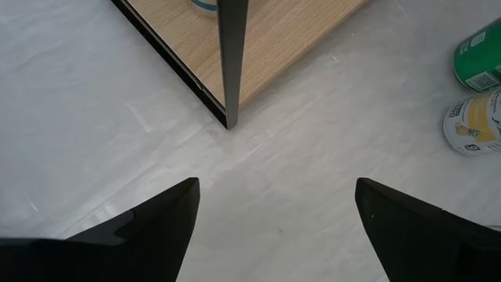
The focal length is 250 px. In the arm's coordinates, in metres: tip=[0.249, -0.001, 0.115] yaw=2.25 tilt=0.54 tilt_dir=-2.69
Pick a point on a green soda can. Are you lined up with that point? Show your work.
Green soda can: at (477, 54)
Going straight down, the gripper lands at: (246, 188)
Offset right in the picture: about 0.213 m
Offset up in the picture: about 0.124 m
Picture right, in the arm's axes = (cos(yaw), sin(yaw)) = (cos(2.25), sin(2.25)) = (-0.628, 0.778)
Picture up, in the arm's axes = (-sin(yaw), cos(yaw)) = (-0.778, -0.628)
Move = offset right * picture right + offset up * picture up = 0.213 * (-0.628, 0.778) + 0.124 * (-0.778, -0.628) = (-0.230, 0.088) m
Target = tip + move = (0.249, -0.001) + (-0.230, 0.088) = (0.019, 0.087) m
Length of the move = sqrt((-0.230)^2 + 0.088^2) = 0.246 m
Lined up (within 0.02 m)? 0.246 >= 0.02, so no
